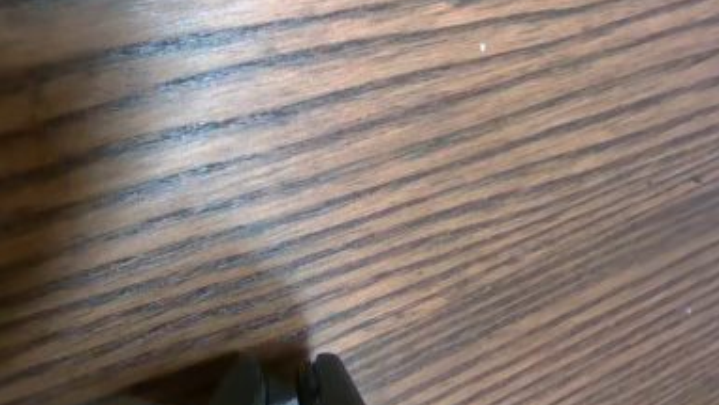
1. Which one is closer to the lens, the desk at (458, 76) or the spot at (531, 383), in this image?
desk at (458, 76)
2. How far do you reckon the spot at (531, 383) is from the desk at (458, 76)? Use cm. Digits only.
6.6
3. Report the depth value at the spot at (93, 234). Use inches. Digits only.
3.1
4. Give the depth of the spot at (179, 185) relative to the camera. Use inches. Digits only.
3.3
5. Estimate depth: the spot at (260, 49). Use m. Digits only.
0.085
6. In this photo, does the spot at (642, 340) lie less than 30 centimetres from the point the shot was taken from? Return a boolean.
true
